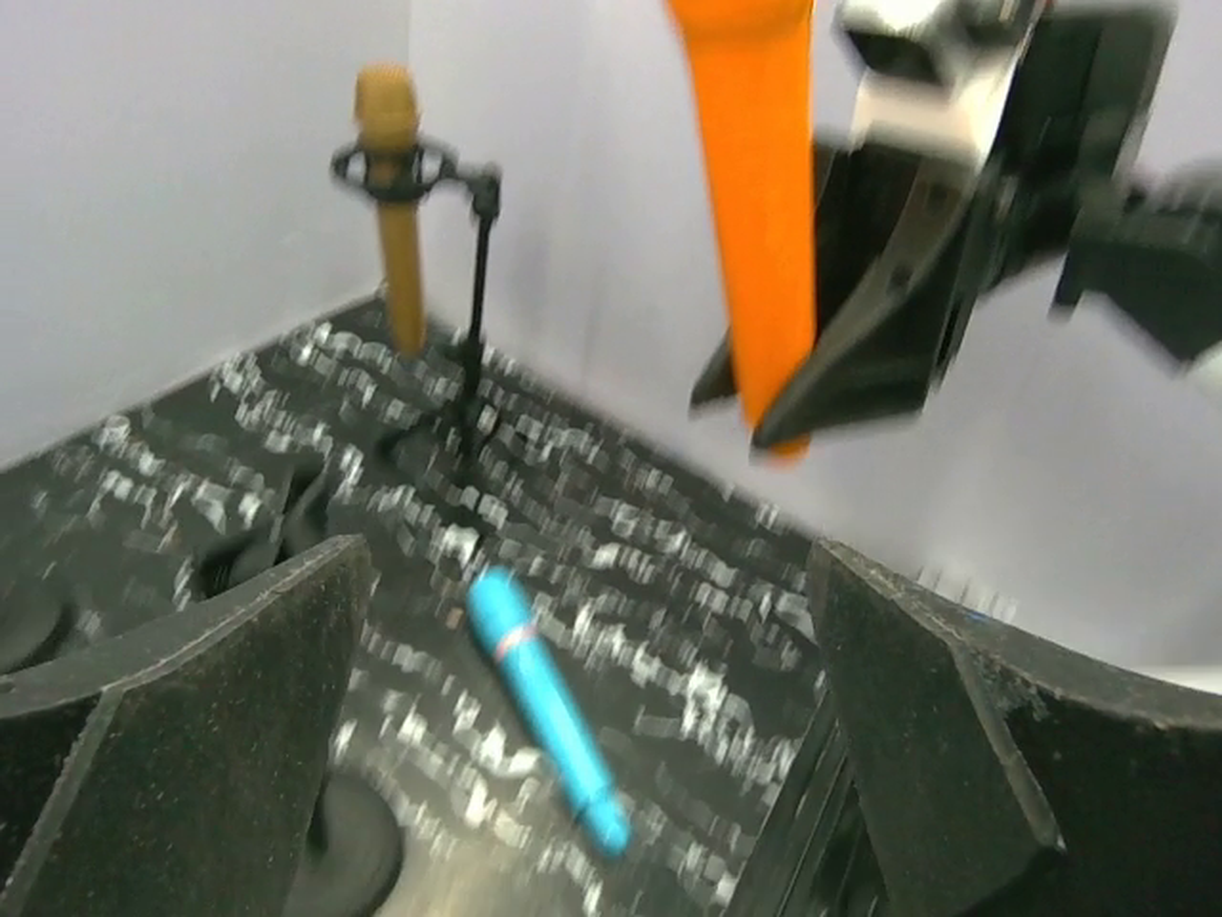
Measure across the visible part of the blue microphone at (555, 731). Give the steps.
Actual size ≈ 23.6 cm
Opposite edges: (481, 575), (614, 854)
Size in pixels = √((614 − 481)² + (854 − 575)²) = 309 px
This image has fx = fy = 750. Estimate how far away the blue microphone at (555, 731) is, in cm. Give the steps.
Distance from the camera = focal length × actual size / size in pixels = 750 × 23.6 / 309 = 57.3 cm
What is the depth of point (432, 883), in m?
0.489
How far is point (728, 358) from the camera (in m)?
0.305
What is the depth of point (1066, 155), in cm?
30.9
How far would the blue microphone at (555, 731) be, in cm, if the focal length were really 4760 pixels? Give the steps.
Distance from the camera = focal length × actual size / size in pixels = 4760 × 23.6 / 309 = 363.5 cm
